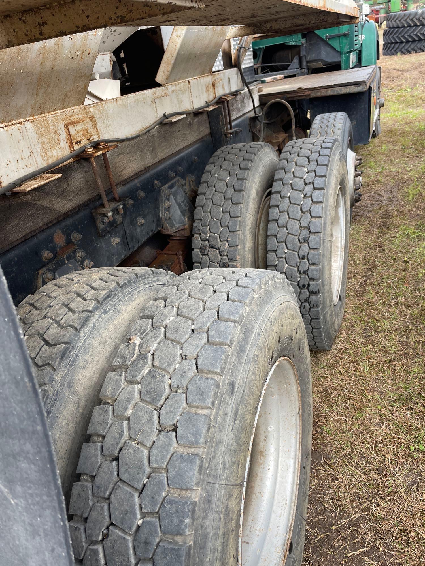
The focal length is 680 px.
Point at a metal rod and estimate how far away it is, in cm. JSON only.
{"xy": [98, 182], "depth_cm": 225.1}
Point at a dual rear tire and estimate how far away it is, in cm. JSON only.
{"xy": [286, 219], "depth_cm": 281.5}
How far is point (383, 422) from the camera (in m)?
2.63
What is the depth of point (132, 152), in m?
2.52
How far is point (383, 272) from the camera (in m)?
3.59
